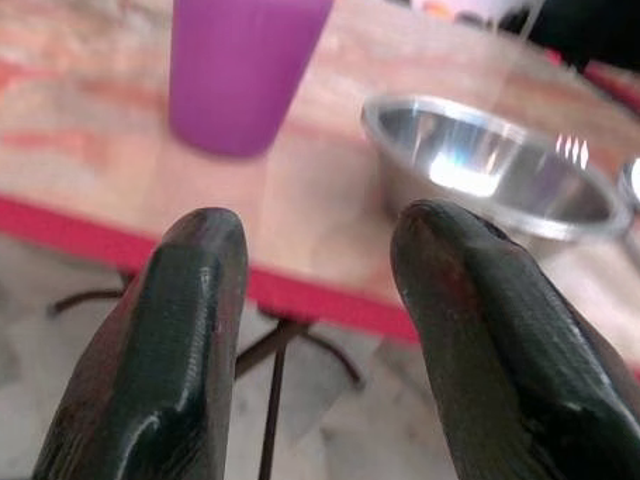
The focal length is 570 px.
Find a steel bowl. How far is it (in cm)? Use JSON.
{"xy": [453, 151], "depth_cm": 27.9}
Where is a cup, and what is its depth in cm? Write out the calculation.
Location: (251, 20)
Opposite edges: (172, 41), (301, 76)
Size in pixels = sqrt((301 - 172)**2 + (76 - 41)**2) = 134 px
Real size ~ 5.8 cm
Depth = focal length * real size / size in pixels = 570 * 5.8 / 134 = 24.7 cm
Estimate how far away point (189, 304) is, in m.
0.065
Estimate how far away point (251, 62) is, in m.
0.237
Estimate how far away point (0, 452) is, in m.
0.854
